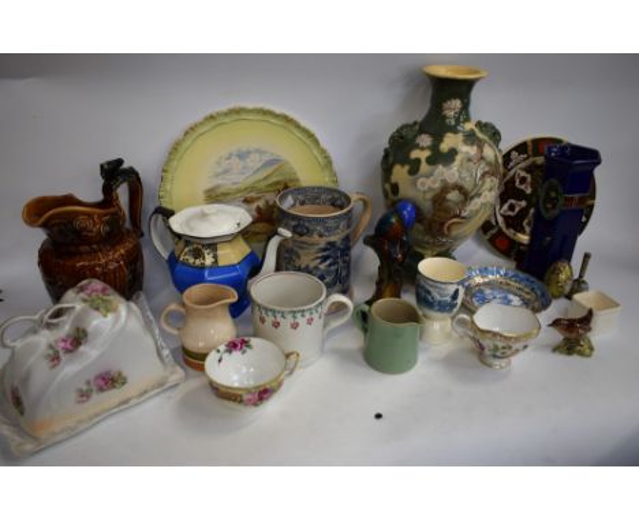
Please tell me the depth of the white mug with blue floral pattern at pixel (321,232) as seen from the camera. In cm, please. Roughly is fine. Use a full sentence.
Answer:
From where the picture was taken, the white mug with blue floral pattern at pixel (321,232) is about 131 cm away.
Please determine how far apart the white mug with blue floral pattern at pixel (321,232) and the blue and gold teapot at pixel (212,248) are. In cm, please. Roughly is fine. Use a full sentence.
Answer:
The estimated distance from the blue and gold teapot at pixel (212,248) to the white mug with blue floral pattern at pixel (321,232) is 18 cm.
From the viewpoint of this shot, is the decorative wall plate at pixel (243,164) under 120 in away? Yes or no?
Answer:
yes
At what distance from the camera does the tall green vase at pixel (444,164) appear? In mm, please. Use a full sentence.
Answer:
The tall green vase at pixel (444,164) sits 1336 mm from the camera.
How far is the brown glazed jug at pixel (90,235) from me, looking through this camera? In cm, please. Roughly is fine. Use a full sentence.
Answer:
The brown glazed jug at pixel (90,235) lies at roughly 127 cm from the camera.
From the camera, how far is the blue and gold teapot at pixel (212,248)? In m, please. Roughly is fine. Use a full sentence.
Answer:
In camera coordinates, the blue and gold teapot at pixel (212,248) has a depth of 1.29 m.
